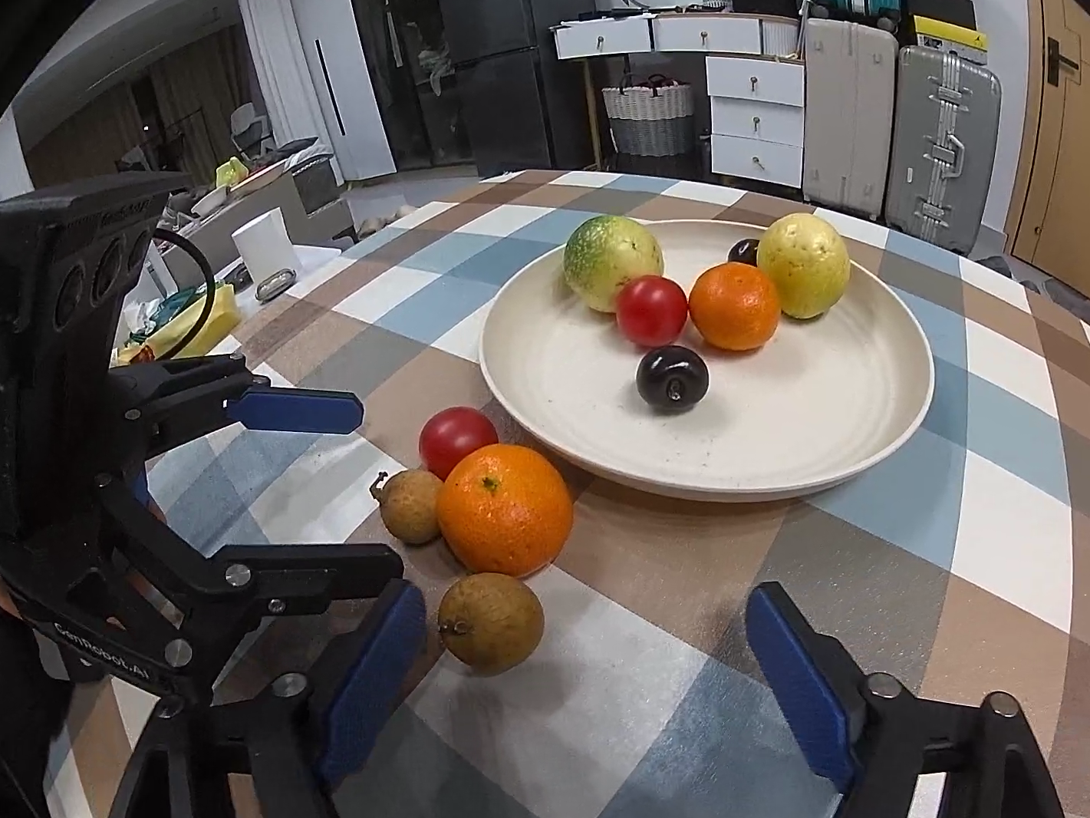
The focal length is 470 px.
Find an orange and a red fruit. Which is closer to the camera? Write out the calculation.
Orange: pixel (505, 509), depth ≈ 13.2 cm
Red fruit: pixel (453, 433), depth ≈ 16.2 cm
Comparison: 13.2 < 16.2
Answer: orange
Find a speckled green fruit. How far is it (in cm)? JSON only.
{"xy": [607, 253], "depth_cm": 20.4}
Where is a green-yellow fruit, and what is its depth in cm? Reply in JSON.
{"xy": [802, 253], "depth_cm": 18.7}
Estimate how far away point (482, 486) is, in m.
0.135
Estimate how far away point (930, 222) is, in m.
1.128
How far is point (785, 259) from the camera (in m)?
0.193
